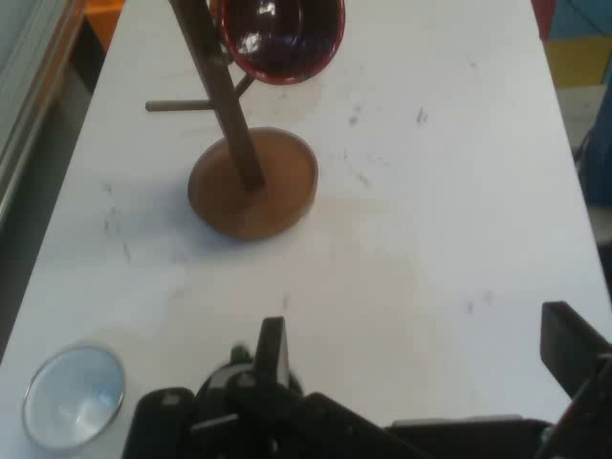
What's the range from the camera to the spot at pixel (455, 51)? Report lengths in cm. 73.8 centimeters
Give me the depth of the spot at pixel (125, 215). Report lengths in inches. 26.5 inches
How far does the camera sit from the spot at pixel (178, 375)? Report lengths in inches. 21.9 inches
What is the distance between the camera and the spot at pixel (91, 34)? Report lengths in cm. 112.4 centimeters
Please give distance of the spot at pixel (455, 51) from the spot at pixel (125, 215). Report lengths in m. 0.455 meters
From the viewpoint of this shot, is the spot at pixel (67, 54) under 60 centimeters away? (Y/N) N
